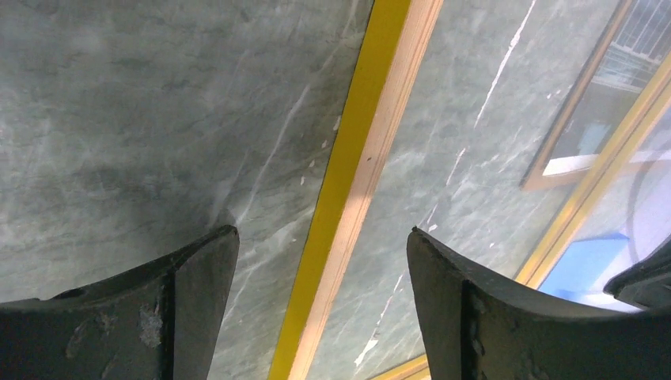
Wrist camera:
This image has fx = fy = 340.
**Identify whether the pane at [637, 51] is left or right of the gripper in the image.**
Right.

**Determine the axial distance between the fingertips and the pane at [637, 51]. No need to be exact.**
7 in.

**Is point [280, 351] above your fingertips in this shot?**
No.

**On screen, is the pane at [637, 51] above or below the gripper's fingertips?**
Above.

